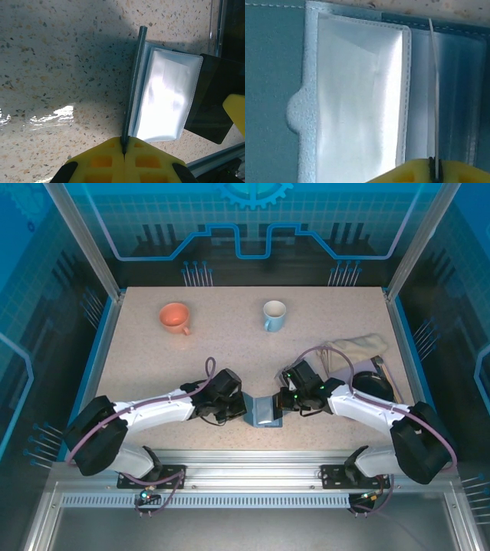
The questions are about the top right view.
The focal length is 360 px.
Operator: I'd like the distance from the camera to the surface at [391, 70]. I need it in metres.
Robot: Roughly 0.125 metres from the viewpoint.
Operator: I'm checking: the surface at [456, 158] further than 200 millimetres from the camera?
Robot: No
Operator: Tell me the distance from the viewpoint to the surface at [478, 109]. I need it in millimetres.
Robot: That's 123 millimetres.
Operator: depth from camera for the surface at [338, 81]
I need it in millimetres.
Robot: About 152 millimetres from the camera.
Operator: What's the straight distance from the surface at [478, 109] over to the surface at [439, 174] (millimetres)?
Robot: Approximately 49 millimetres.
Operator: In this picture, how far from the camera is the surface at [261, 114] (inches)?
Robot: 6.7 inches.
